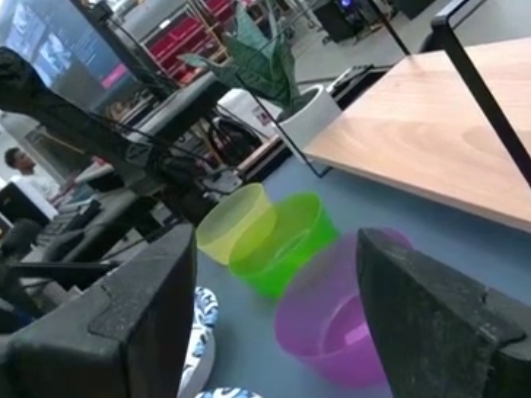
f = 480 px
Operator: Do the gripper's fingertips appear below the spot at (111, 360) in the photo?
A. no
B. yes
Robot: A. no
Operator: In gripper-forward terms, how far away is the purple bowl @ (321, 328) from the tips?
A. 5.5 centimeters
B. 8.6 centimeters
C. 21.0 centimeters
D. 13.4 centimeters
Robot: C. 21.0 centimeters
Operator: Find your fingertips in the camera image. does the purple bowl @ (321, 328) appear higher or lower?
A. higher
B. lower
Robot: B. lower
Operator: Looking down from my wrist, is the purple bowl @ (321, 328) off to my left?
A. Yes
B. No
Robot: B. No
